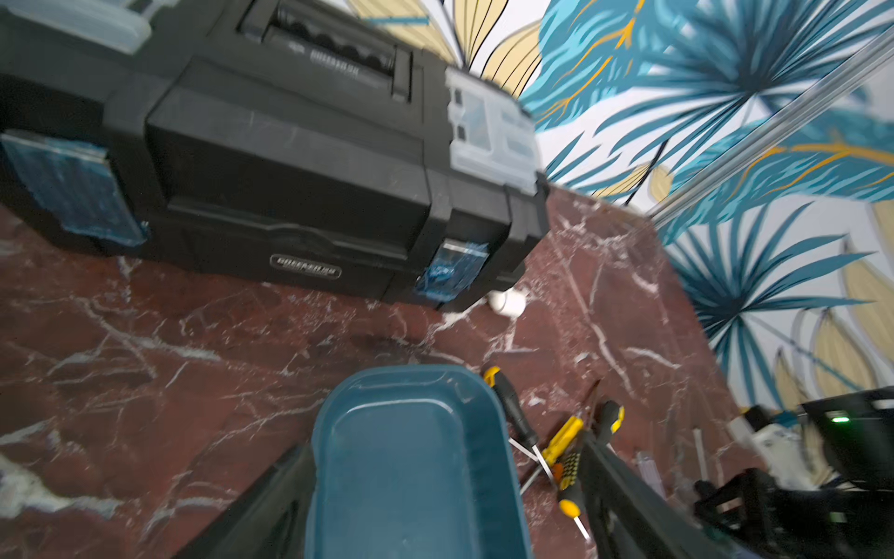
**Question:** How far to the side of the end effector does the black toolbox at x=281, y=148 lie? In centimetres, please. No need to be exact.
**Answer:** From here, 10 cm left.

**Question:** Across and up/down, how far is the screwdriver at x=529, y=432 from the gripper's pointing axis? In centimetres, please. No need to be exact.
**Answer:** Move 9 cm right and 21 cm down.

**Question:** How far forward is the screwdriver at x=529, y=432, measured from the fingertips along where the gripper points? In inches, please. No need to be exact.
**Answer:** Close to 7 in.

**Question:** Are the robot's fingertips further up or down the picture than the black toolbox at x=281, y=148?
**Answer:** The robot's fingertips are further down in the picture.

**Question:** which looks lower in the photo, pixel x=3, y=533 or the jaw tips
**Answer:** In the photo, pixel x=3, y=533 appears lower than the jaw tips.

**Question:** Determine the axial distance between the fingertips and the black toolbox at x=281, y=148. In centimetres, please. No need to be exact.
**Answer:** About 14 cm, forward only.

